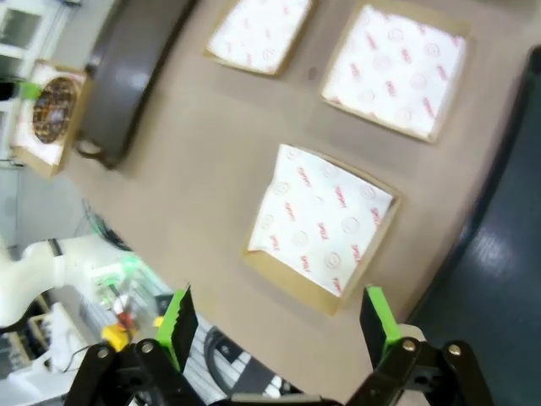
pixel [266, 203] compared to pixel [23, 278], nearer: Pixel [266, 203]
pixel [493, 123] compared to pixel [293, 260], nearer: Pixel [493, 123]
pixel [115, 80] compared to pixel [505, 24], nearer: Pixel [505, 24]
pixel [482, 276] compared to the empty box located at [321, 225], nearer: Pixel [482, 276]
the empty box located at [321, 225] distance from pixel [482, 276]: 18 centimeters
d(pixel [266, 203], pixel [493, 123]): 26 centimeters
